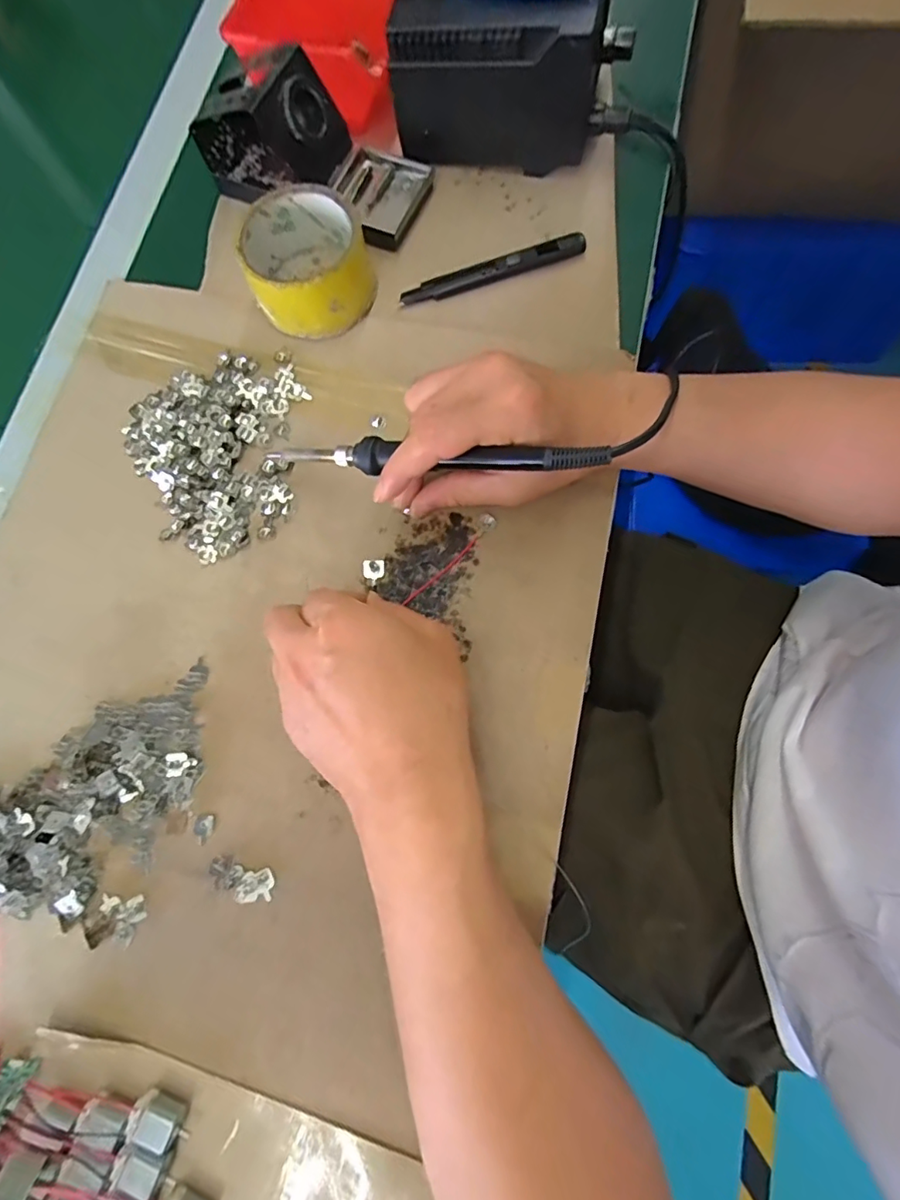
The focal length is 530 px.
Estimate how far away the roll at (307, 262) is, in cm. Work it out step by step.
Edges: (308, 184), (308, 339)
Actual size ≈ 10.9 cm
Size in the image = 339 − 184 = 155 px
Distance = focal length × actual size ÷ size in the image = 530 × 10.9 ÷ 155 = 37.3 cm
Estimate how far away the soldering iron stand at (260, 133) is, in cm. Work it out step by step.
Edges: (207, 167), (332, 100)
Actual size ≈ 10.3 cm
Size in the image = √((332 − 207)² + (167 − 100)²) = 142 px
Distance = focal length × actual size ÷ size in the image = 530 × 10.3 ÷ 142 = 38.4 cm
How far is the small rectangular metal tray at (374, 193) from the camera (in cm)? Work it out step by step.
Edges: (419, 163), (370, 245)
Actual size ≈ 7.3 cm
Size in the image = √((419 − 370)² + (245 − 163)²) = 96 px
Distance = focal length × actual size ÷ size in the image = 530 × 7.3 ÷ 96 = 40.3 cm
